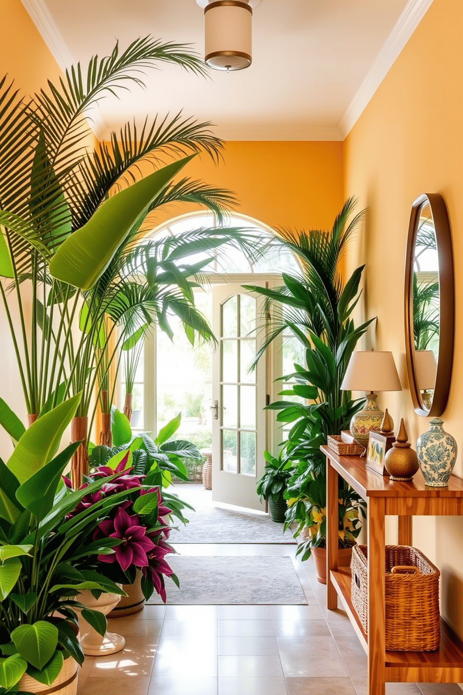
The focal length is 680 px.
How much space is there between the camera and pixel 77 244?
1940mm

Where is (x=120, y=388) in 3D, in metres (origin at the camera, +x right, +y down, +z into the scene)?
(-0.95, 0.35, 5.84)

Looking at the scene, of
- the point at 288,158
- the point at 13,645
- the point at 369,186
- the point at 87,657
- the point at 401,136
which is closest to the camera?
the point at 13,645

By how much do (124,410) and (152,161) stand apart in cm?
201

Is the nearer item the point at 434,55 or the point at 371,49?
the point at 434,55

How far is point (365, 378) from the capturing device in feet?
10.8

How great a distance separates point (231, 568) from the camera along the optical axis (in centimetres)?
419

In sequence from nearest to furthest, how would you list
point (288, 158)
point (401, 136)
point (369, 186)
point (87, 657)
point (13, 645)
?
point (13, 645) → point (87, 657) → point (401, 136) → point (369, 186) → point (288, 158)

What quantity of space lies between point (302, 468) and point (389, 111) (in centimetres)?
213

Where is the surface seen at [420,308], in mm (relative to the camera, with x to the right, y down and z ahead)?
(869, -177, 3129)

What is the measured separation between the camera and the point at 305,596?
145 inches

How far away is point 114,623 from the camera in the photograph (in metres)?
3.31

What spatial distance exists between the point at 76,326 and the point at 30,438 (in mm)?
2639

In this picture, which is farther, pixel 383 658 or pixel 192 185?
pixel 192 185

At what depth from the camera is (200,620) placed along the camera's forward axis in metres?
3.34

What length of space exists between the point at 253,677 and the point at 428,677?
0.72m

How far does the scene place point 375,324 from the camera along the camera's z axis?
417 centimetres

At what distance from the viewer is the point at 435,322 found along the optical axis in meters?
2.90

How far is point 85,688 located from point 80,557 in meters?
0.57

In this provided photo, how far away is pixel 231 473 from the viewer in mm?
5844

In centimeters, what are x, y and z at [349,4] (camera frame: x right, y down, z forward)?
(59, -172, 340)

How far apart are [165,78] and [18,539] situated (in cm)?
313

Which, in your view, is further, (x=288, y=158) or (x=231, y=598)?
(x=288, y=158)
